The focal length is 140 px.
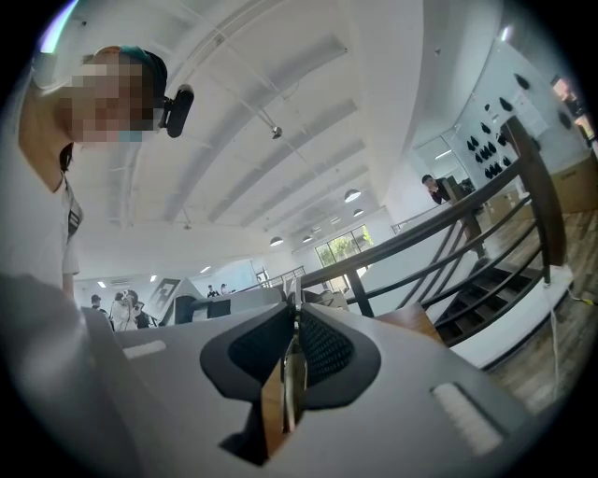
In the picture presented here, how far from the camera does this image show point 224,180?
330.7 centimetres

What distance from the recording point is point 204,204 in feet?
12.308

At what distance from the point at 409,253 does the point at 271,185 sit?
3887mm

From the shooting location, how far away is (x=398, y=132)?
5.679 ft

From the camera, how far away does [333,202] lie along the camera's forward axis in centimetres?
587.1

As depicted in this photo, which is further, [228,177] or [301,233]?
[301,233]

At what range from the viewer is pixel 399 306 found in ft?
5.165

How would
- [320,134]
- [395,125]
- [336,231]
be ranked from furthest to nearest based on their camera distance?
[336,231]
[320,134]
[395,125]

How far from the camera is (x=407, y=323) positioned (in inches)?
14.69

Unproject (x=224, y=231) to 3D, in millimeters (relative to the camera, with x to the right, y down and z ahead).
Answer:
(-2893, -197, 5374)

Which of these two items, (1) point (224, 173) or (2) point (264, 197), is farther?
(2) point (264, 197)

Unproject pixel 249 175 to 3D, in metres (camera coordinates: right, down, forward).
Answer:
(-1.245, -1.613, 3.543)

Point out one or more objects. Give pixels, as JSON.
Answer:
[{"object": "clip", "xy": [291, 384]}]

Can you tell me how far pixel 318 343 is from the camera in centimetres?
8.0

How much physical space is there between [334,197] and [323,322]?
5.989 metres

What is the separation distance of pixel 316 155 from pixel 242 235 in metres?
4.300

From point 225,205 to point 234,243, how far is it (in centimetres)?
187.9

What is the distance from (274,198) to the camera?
4.949 m
